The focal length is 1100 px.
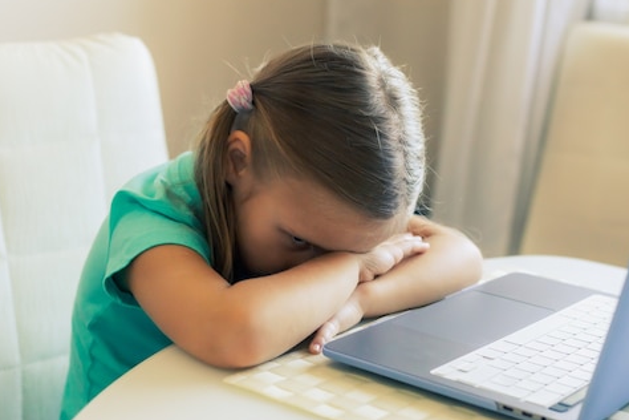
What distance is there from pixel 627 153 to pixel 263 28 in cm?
77

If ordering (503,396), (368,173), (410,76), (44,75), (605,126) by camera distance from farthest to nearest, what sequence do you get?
(410,76) → (605,126) → (44,75) → (368,173) → (503,396)

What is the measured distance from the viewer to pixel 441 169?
228 cm

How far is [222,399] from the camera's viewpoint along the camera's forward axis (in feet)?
3.12

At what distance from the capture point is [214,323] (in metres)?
1.02

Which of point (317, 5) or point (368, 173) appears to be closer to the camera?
point (368, 173)

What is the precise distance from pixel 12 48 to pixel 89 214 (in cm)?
23

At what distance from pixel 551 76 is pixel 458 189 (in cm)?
29

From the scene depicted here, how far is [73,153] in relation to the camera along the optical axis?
144cm

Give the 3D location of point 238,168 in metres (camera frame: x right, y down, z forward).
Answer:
(-0.08, -0.05, 1.20)

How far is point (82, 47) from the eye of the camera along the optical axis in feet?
4.94

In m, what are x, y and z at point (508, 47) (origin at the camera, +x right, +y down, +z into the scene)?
(0.38, -0.32, 2.15)

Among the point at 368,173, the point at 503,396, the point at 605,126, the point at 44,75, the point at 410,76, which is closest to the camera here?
the point at 503,396

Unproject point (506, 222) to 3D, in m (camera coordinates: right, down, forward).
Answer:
(0.38, 0.03, 2.18)

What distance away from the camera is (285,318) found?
1040 millimetres

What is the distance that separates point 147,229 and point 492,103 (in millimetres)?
1198

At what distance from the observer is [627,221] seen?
2042 mm

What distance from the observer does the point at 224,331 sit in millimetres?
1007

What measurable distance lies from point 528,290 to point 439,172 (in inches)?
41.0

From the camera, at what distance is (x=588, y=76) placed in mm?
2085

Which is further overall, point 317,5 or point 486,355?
point 317,5

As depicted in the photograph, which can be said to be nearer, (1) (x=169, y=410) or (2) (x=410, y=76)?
(1) (x=169, y=410)

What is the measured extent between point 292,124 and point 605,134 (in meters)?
1.09
